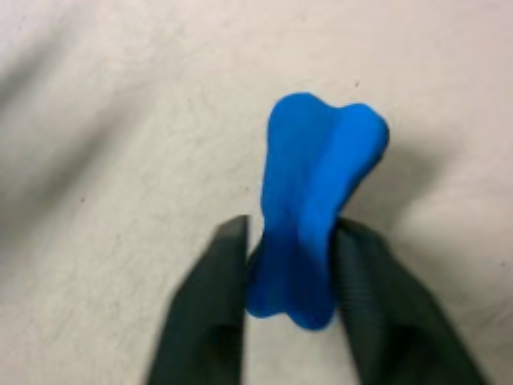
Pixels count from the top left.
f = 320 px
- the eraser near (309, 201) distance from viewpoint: 92 mm
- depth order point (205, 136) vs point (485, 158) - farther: point (205, 136)
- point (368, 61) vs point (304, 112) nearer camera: point (304, 112)
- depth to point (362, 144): 91 mm
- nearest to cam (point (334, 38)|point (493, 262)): point (493, 262)
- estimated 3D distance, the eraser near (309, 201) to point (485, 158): 65 mm
